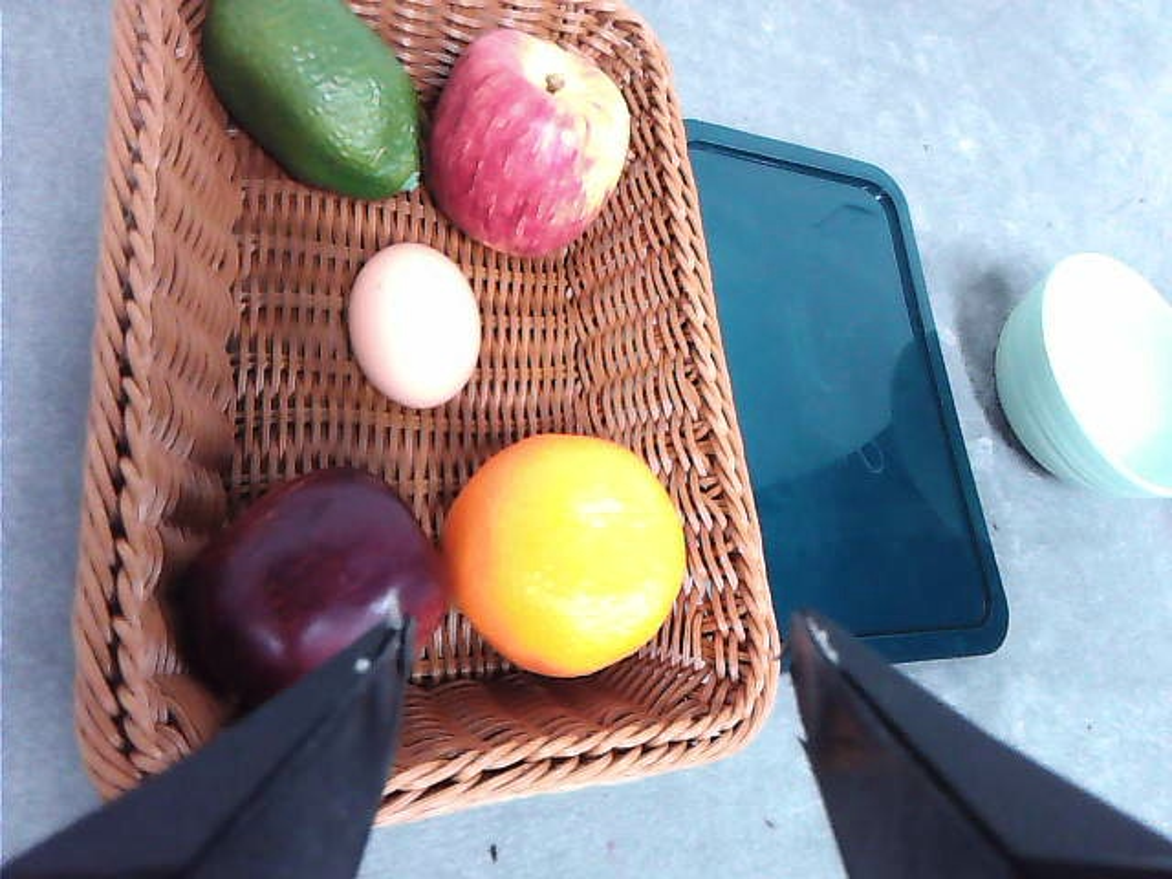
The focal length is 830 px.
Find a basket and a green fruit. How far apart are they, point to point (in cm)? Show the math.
Basket: at (229, 389), depth ~ 27.2 cm
Green fruit: at (303, 74), depth ~ 26.8 cm
Difference across the image ~ 10.4 cm
Depth difference = 27.2 - 26.8 = 0.4 cm
Total distance = sqrt(difference across the image**2 + depth difference**2) = sqrt(10.4**2 + 0.4**2) = 10.4 cm
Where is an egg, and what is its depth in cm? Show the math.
Position in the image: (412, 319)
Opposite edges: (414, 244), (414, 407)
Size in the image = 407 - 244 = 163 px
Actual size ~ 5.6 cm
Distance from the camera = focal length * actual size / size in the image = 830 * 5.6 / 163 = 28.5 cm
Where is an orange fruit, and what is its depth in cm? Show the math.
Position in the image: (563, 531)
Opposite edges: (482, 467), (650, 636)
Size in the image = sqrt((650 - 482)**2 + (636 - 467)**2) = 238 px
Actual size ~ 7.3 cm
Distance from the camera = focal length * actual size / size in the image = 830 * 7.3 / 238 = 25.5 cm
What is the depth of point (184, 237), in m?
0.249
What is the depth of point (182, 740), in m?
0.201
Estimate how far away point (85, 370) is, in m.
0.267
